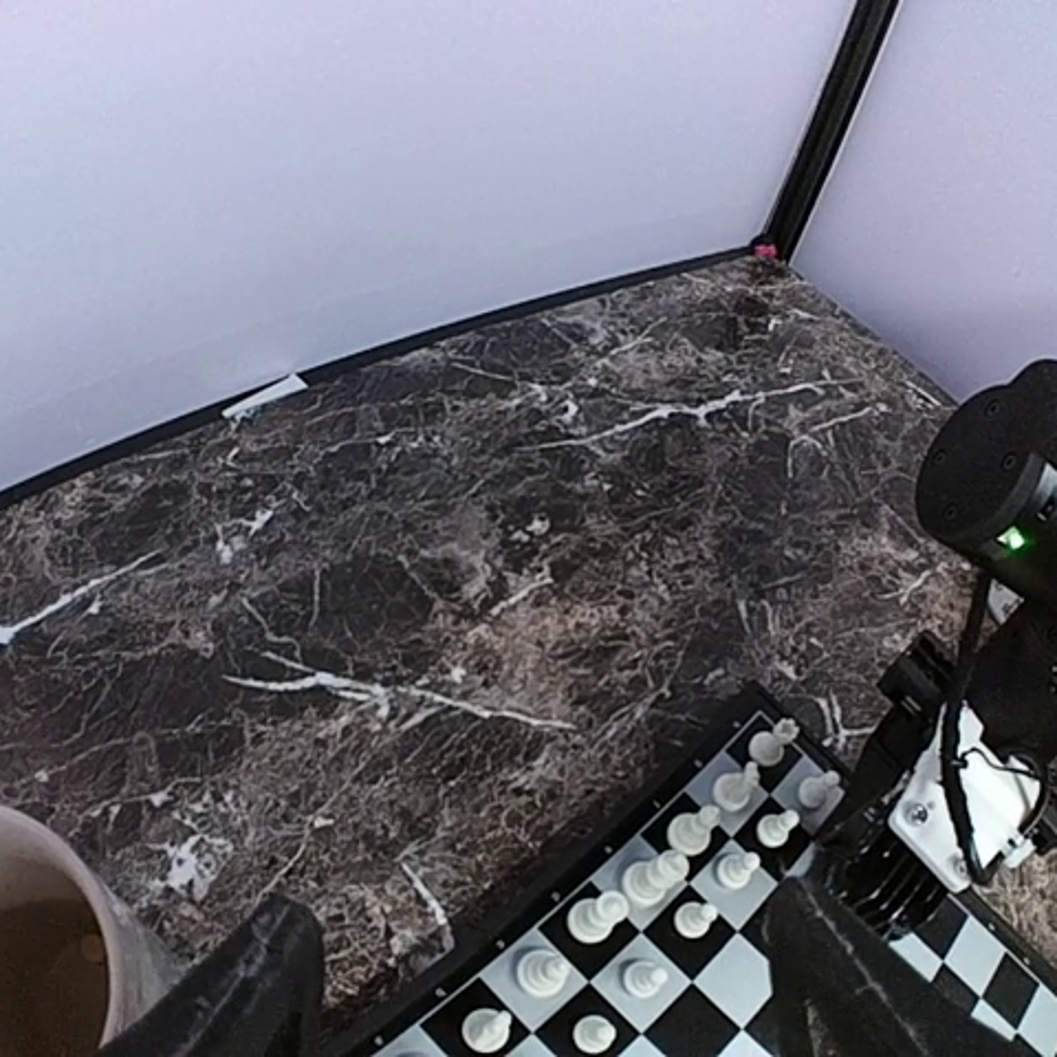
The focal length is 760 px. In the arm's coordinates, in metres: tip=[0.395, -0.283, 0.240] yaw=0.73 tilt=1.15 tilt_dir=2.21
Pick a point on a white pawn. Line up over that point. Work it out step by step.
White pawn: pixel (600, 914)
Going straight down, the gripper lands at: (433, 1024)
Gap right in the picture ~ 0.066 m
Gap up in the picture ~ 0.047 m
Picture right, in the arm's axes = (cos(yaw), sin(yaw)) = (cos(0.73), sin(0.73)) = (0.745, 0.667)
Picture up, in the arm's axes = (-sin(yaw), cos(yaw)) = (-0.667, 0.745)
Move = gap right * picture right + gap up * picture up = 0.066 * (0.745, 0.667) + 0.047 * (-0.667, 0.745) = (0.018, 0.079) m
New position = tip + move = (0.395, -0.283) + (0.018, 0.079) = (0.413, -0.204) m
Length of the move = sqrt(0.018**2 + 0.079**2) = 0.081 m
Lined up already (within 0.02 m)? 0.081 >= 0.02, so no
